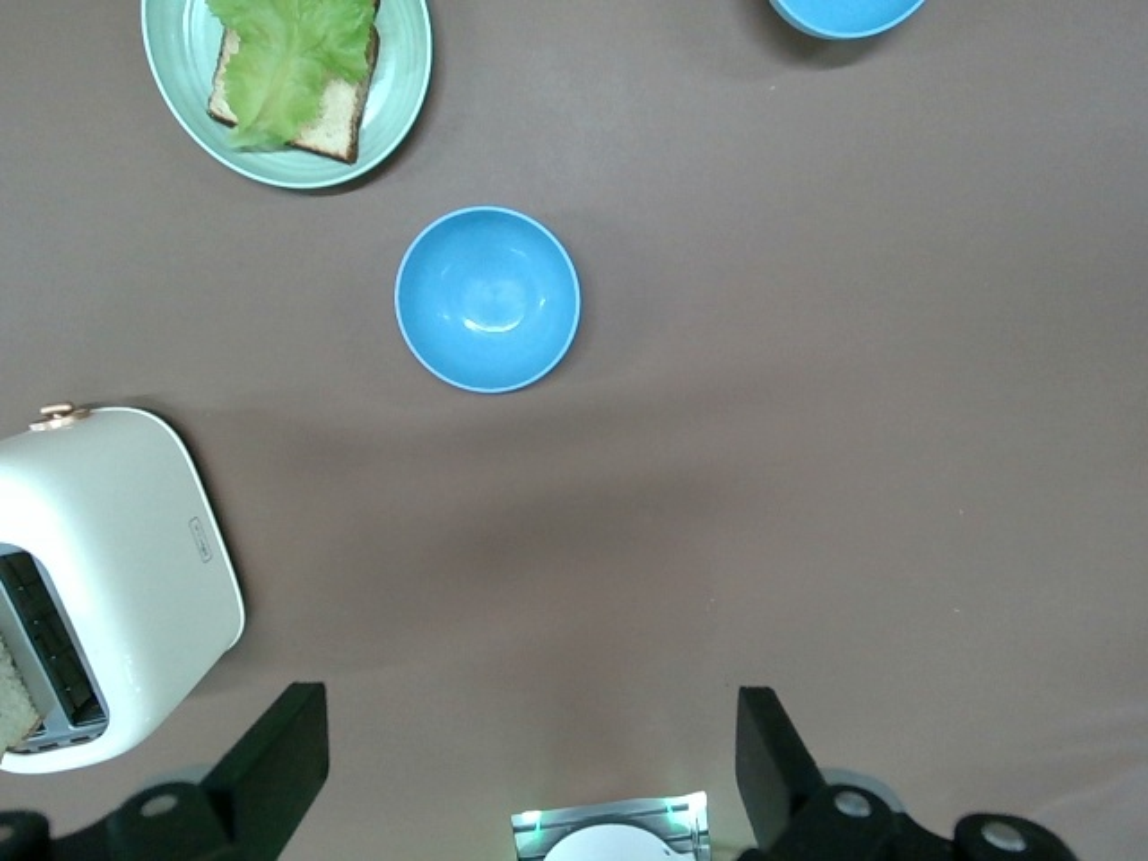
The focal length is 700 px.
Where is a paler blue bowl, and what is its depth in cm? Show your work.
Pixel: (488, 300)
Opposite edges: (395, 300), (582, 300)
Span in the image = 582 − 395 = 187 px
Physical span ≈ 13.9 cm
Depth = focal length × physical span / span in the image = 700 × 13.9 / 187 = 52.0 cm
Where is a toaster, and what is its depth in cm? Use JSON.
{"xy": [99, 601], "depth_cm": 45.1}
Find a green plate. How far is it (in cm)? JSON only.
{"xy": [404, 81], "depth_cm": 50.3}
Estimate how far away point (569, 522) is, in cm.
61.1
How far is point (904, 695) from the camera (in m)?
0.669
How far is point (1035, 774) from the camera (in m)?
0.697
